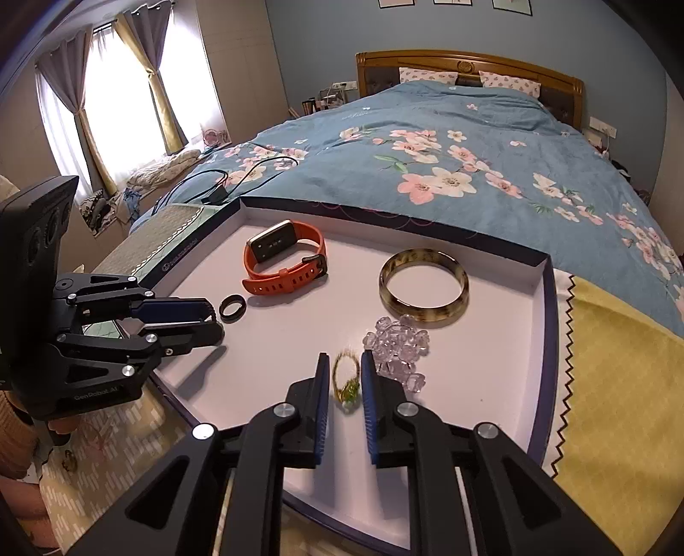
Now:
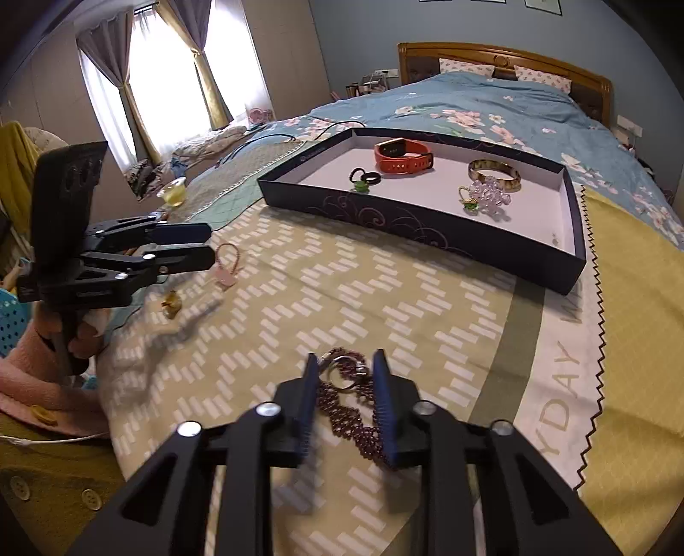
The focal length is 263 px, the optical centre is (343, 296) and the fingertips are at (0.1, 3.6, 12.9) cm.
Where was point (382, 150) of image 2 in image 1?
[255, 249]
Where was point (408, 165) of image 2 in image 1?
[282, 284]
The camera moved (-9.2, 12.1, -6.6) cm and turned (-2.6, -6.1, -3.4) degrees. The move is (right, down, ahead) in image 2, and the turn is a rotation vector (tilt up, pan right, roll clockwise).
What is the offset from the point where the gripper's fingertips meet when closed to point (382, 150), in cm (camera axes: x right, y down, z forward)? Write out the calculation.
In image 1: (255, 249)
Lens distortion: too large to triangulate
Estimated depth ≈ 27.8 cm
Right of the camera ≈ 4.7 cm
Down from the camera ≈ -17.5 cm
From the fingertips = (right, down, depth) − fingertips = (4.7, -17.5, 27.8) − (0.1, 3.6, 12.9) = (4.6, -21.1, 14.9) cm
Between the fingers? no
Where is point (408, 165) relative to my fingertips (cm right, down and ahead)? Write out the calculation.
In image 1: (282, 284)
Lens distortion: too large to triangulate
Estimated depth ≈ 25.2 cm
Right of the camera ≈ 7.0 cm
Down from the camera ≈ -14.1 cm
From the fingertips = (right, down, depth) − fingertips = (7.0, -14.1, 25.2) − (0.1, 3.6, 12.9) = (6.9, -17.7, 12.3) cm
Between the fingers? no
